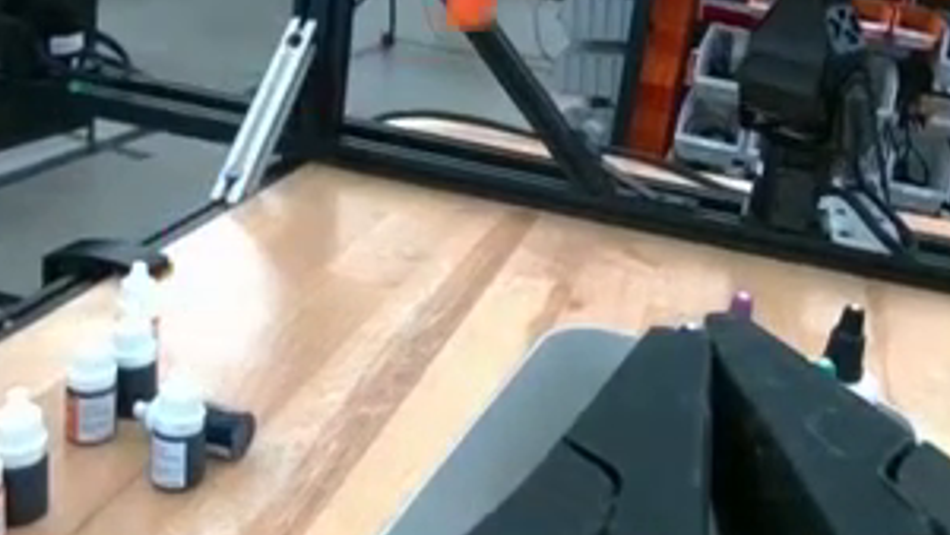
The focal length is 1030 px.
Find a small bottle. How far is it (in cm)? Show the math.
Pixel: (17, 419)
Endpoints: (14, 387), (32, 519)
Span in the image = sqrt((32 - 14)^2 + (519 - 387)^2) = 133 px
Real span: about 4.7 cm
Distance from the camera = focal length * real span / span in the image = 1030 * 4.7 / 133 = 36.4 cm
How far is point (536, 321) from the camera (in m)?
0.579
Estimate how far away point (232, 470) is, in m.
0.403
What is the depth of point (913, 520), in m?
0.063
